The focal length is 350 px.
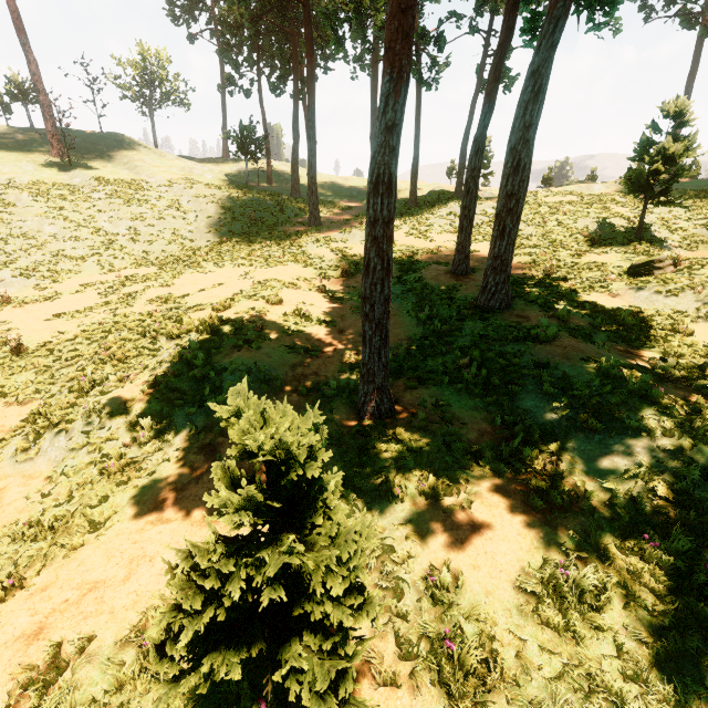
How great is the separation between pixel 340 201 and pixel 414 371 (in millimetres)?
33833

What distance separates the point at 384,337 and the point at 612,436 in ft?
14.3

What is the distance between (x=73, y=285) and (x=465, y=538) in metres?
24.4

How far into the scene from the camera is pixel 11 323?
623 inches

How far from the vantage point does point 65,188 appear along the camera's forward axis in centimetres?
2806

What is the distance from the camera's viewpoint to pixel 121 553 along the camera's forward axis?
5.32 m

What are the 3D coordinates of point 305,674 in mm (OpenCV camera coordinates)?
(-354, 2354, 2602)

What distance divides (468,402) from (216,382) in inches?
233

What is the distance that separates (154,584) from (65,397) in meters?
7.63

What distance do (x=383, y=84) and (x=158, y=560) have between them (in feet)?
26.1

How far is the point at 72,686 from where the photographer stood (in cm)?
382

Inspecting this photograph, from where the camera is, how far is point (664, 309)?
1229 cm

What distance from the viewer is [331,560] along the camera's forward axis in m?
2.63

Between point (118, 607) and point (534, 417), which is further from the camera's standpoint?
point (534, 417)

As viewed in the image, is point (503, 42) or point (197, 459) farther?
point (503, 42)

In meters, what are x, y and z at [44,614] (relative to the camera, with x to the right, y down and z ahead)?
(-4.04, 3.40, 4.62)

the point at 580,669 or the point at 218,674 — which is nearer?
the point at 218,674

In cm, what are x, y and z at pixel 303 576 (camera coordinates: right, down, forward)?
(-39, 172, 274)

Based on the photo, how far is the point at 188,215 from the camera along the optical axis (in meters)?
28.8

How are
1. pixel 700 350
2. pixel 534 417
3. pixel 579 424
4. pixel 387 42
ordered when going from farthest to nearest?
pixel 700 350 → pixel 534 417 → pixel 579 424 → pixel 387 42

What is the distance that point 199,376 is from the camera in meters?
9.04

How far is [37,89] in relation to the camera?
31375 mm

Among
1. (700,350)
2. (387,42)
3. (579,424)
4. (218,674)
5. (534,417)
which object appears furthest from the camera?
(700,350)
